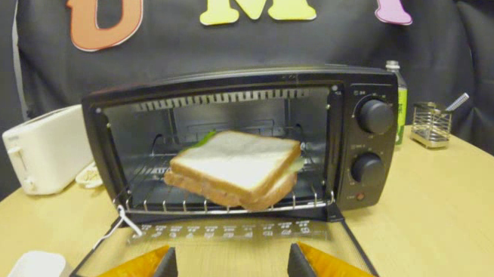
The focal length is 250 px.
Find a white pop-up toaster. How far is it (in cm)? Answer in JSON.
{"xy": [48, 147], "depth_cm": 37.0}
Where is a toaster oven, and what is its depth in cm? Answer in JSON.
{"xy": [290, 115], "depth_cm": 43.0}
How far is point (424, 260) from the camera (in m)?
0.184
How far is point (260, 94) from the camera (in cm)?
21.8
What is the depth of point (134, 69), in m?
0.633
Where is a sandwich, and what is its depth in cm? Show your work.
Location: (239, 167)
Endpoints: (171, 160), (296, 179)
Size in the image = √((296 - 171)² + (179 - 160)²) = 126 px
Physical size ≈ 12.8 cm
Depth = focal length · physical size / size in the image = 250 · 12.8 / 126 = 25.4 cm
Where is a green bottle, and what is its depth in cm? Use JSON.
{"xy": [390, 64], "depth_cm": 38.2}
